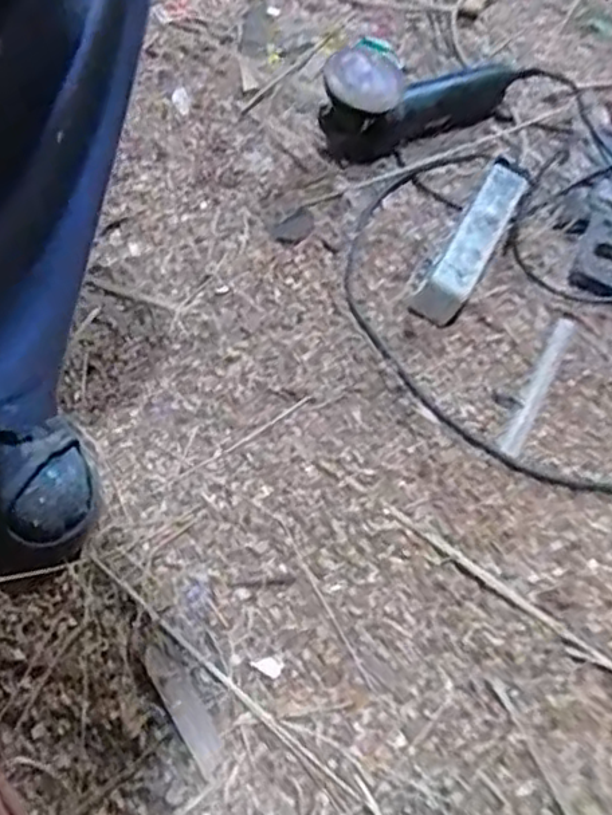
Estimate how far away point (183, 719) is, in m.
0.555
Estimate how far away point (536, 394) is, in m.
0.746
